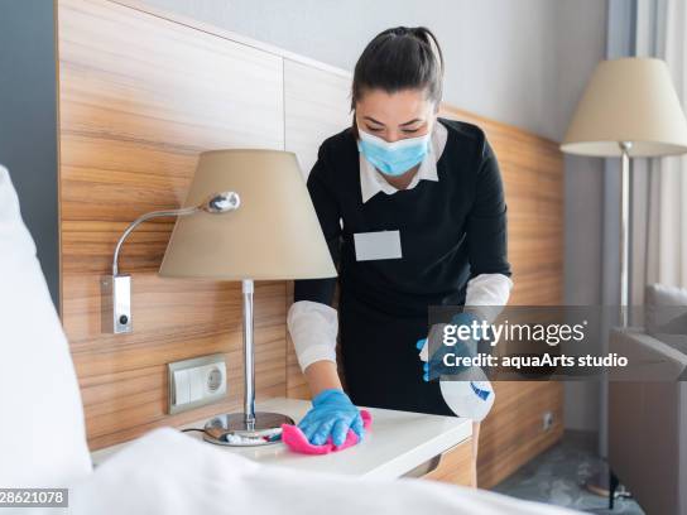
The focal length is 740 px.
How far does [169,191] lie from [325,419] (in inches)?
21.2

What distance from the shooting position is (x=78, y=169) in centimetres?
126

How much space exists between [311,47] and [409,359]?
0.85m

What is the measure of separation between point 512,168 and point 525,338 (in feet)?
2.42

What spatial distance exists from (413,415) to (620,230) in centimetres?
199

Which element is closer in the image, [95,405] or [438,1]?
[95,405]

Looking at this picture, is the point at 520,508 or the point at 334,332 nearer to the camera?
the point at 520,508

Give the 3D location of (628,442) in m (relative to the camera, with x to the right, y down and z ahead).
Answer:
(0.92, 0.60, 2.38)

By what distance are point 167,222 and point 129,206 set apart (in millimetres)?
113

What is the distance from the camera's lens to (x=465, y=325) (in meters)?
1.64

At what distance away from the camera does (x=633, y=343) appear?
7.73 ft

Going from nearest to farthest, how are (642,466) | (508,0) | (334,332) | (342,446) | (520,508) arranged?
1. (520,508)
2. (342,446)
3. (334,332)
4. (642,466)
5. (508,0)

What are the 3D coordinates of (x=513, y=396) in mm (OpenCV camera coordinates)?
(676, 556, 2934)

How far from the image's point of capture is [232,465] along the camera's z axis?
2.29 ft

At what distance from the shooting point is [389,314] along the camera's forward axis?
1.82 meters

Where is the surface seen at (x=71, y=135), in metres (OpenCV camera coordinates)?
(-0.46, -0.20, 1.25)

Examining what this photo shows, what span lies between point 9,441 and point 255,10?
1259mm

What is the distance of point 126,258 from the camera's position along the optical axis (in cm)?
137

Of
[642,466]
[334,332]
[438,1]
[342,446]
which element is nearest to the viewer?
[342,446]

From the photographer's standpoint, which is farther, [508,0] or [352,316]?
[508,0]

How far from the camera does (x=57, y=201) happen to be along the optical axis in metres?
1.23

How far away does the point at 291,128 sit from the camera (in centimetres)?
175

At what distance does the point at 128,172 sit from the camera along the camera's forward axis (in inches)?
53.5
